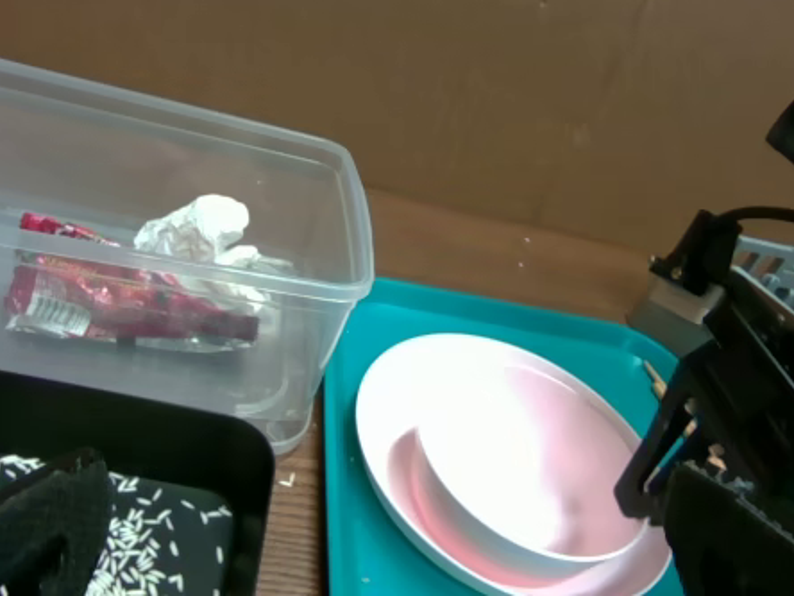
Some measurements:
what is distance of the red wrapper at <81, 299> to the camera
Answer in a sentence.
Answer: That's 23.4 centimeters.
Does the end effector need a leftward or rightward shift to align with the teal plastic tray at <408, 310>? Answer in a sentence.
Answer: I'd say right.
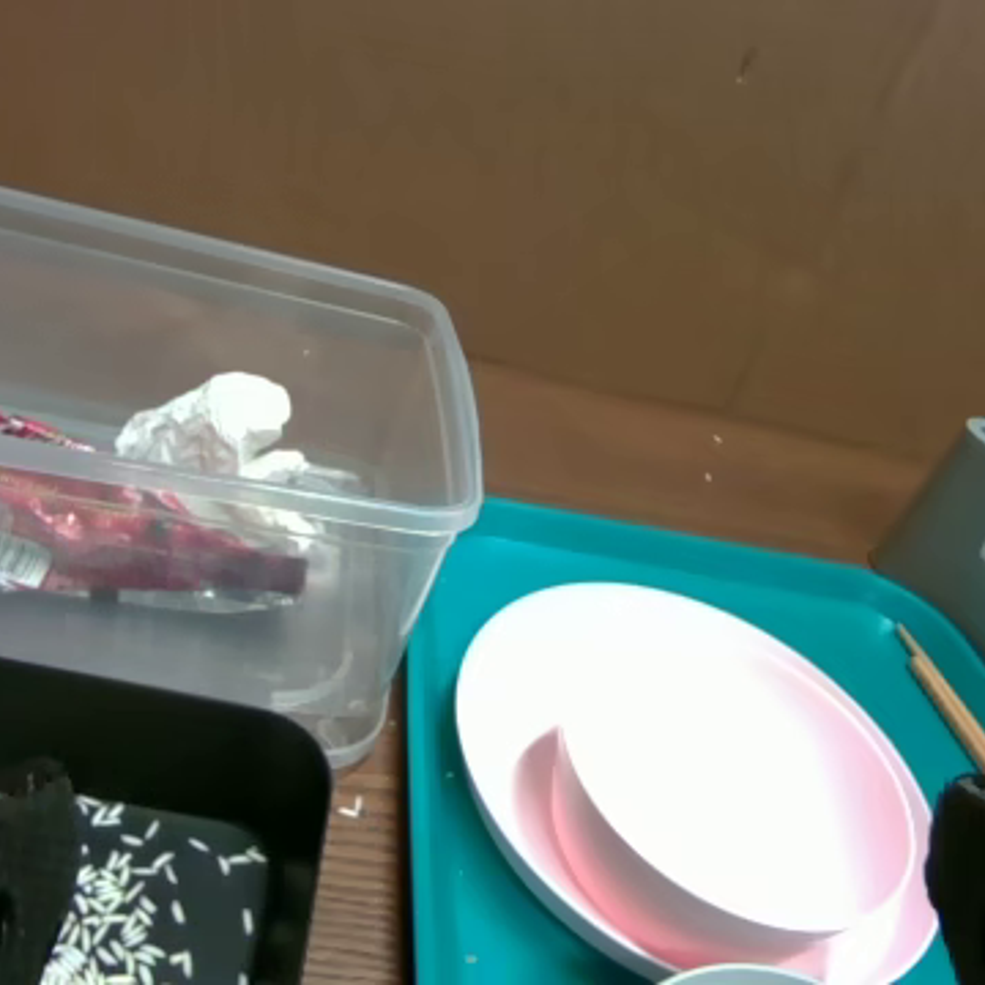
what is distance of the red wrapper at <34, 532> to the camera
Answer in a sentence.
Answer: That's 23.5 centimeters.
Does the end effector need a leftward or rightward shift to align with the red wrapper at <34, 532>? Answer in a sentence.
Answer: I'd say left.
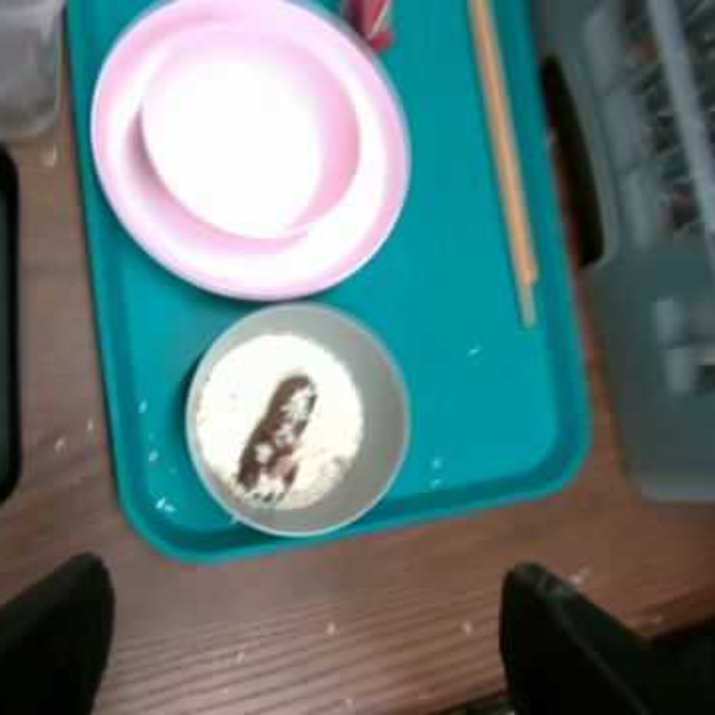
what is distance of the teal plastic tray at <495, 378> to the camera
Answer in a sentence.
Answer: That's 42.7 centimeters.
Does the end effector need a leftward or rightward shift to align with the teal plastic tray? Answer in a sentence.
Answer: I'd say right.
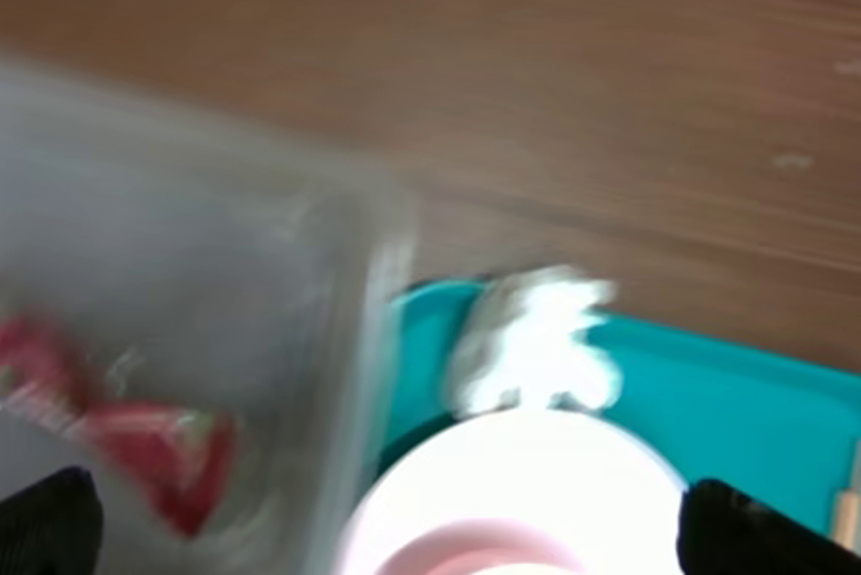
what is distance of the teal plastic tray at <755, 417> to the camera
Answer in a sentence.
Answer: That's 32.3 centimeters.
Does the end effector need a leftward or rightward shift to align with the teal plastic tray? Answer in a sentence.
Answer: I'd say right.
